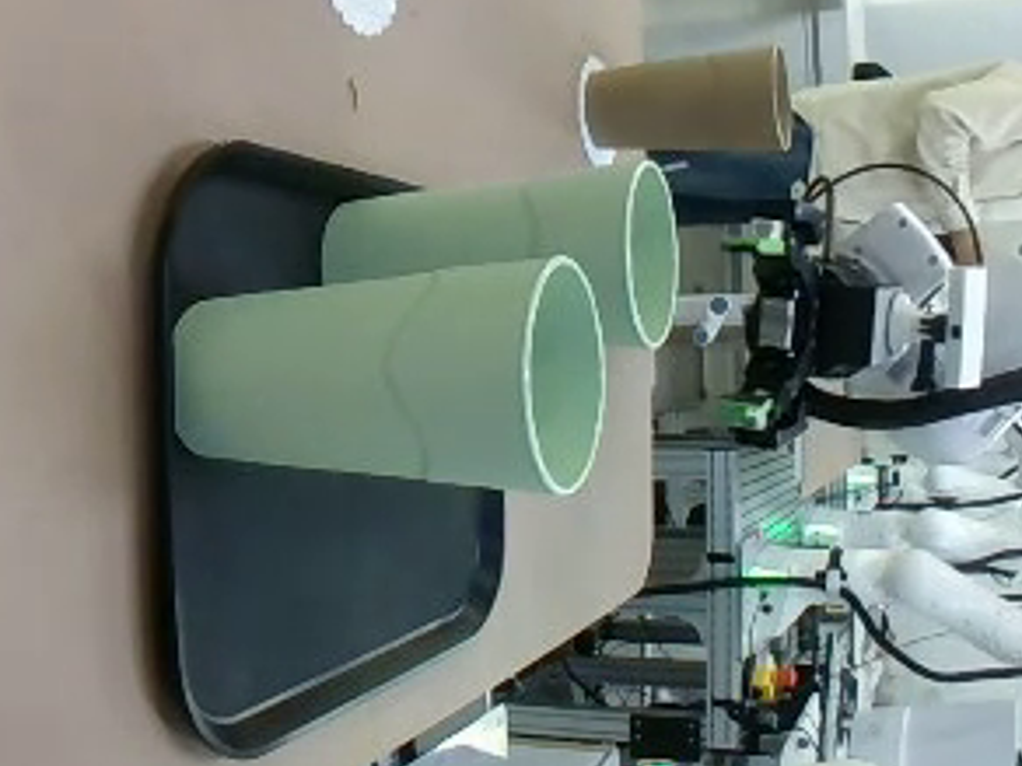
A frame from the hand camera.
Operator: please estimate depth for the brown cup
[A] 47.2 cm
[B] 97.1 cm
Robot: [B]
Operator: How much length does the brown cup have?
[A] 72.6 cm
[B] 16.6 cm
[C] 27.2 cm
[D] 44.4 cm
Robot: [B]
Operator: How far should the jaws open to grab the brown cup?
[A] 7.7 cm
[B] 73.7 cm
[C] 16.3 cm
[D] 34.7 cm
Robot: [A]
